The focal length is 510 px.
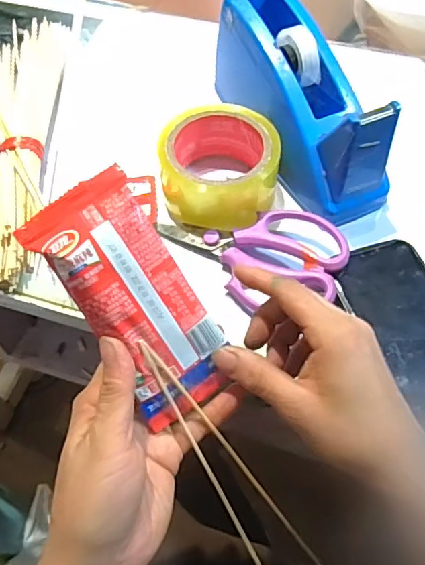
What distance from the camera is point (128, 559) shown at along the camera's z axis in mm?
255

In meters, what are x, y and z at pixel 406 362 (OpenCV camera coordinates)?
(0.137, 0.056, 0.365)

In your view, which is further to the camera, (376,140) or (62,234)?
(376,140)

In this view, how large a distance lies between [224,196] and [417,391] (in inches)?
8.13

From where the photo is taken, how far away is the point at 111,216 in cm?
25.9

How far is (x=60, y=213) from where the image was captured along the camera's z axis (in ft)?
0.85

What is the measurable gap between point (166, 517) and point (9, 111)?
1.299ft

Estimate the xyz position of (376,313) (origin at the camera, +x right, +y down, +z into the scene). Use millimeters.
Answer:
(122, 23, 385)

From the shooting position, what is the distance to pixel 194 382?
29.4cm

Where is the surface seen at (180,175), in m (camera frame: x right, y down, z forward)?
(-0.025, -0.085, 0.408)

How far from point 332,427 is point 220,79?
1.252 ft

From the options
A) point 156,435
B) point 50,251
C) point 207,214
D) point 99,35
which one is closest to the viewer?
point 50,251

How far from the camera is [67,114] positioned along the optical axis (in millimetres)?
501

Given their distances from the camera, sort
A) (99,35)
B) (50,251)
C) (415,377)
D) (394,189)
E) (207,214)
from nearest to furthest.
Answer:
(50,251)
(415,377)
(207,214)
(394,189)
(99,35)

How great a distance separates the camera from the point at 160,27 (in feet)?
1.98

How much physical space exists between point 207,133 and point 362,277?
7.45 inches

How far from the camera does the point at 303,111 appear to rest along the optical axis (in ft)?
1.38

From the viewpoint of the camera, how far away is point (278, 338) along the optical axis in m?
0.33

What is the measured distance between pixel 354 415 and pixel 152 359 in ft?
0.36

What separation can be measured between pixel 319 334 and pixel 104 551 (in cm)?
14.9

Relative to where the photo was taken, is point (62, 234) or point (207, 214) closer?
point (62, 234)

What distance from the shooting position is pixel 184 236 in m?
0.43

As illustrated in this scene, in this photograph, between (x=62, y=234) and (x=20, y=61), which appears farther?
(x=20, y=61)
